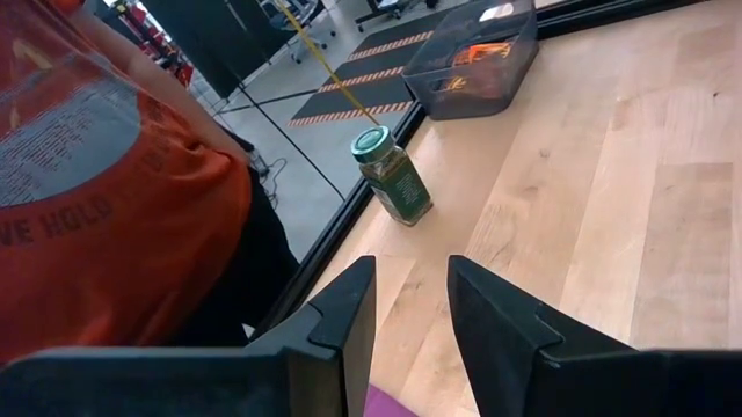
<question>How far forward along the gripper's pointing direction does the green-lidded jar near (394, 175) sit relative to the gripper's fingertips in cm?</question>
<answer>27.9 cm forward.</answer>
<question>Determine whether the gripper is lined up with the green-lidded jar near (394, 175) to a tolerance of 2 cm. (Y/N)</question>
<answer>N</answer>
